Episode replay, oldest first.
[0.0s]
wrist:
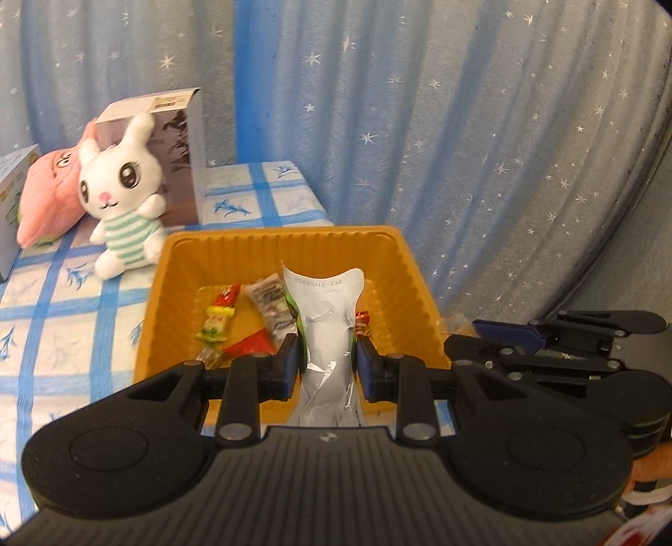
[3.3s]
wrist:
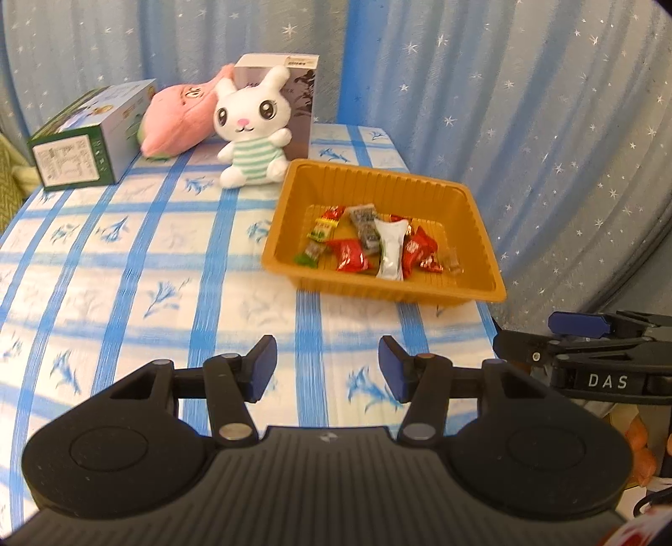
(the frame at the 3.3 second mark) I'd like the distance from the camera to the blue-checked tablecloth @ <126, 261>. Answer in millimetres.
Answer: Estimated at 371 mm.
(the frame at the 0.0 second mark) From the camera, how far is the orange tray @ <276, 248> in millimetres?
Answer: Estimated at 352 mm.
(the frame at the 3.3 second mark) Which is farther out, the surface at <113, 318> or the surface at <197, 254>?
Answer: The surface at <197, 254> is the more distant one.
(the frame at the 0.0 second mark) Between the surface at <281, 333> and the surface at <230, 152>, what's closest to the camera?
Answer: That would be the surface at <281, 333>.
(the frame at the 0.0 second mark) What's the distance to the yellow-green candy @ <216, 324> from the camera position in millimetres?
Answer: That's 312 mm.
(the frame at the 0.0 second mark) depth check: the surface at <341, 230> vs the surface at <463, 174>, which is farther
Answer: The surface at <463, 174> is deeper.
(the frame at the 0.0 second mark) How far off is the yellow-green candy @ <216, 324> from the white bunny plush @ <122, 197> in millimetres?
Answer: My estimate is 186 mm.
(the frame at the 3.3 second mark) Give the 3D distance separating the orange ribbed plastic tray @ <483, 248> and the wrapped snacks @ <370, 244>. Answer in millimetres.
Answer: ~150 mm
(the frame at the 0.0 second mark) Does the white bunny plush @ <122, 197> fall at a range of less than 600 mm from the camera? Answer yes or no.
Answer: Yes
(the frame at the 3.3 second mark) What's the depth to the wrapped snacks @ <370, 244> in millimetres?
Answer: 405 mm or so.
